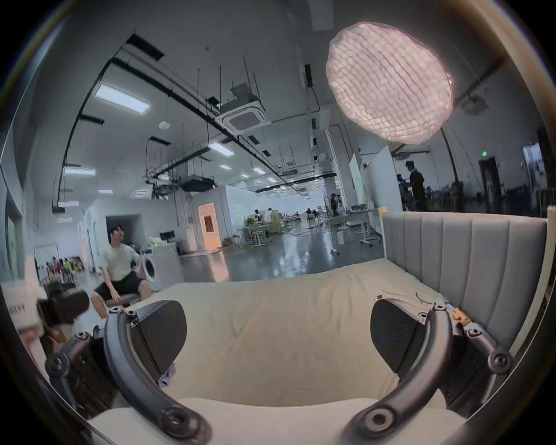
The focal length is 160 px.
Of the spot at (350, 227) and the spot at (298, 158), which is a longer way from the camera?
the spot at (298, 158)

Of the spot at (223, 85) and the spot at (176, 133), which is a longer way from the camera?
the spot at (176, 133)

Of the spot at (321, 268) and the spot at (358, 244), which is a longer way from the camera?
the spot at (358, 244)

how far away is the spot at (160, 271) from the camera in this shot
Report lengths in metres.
around 2.34 m

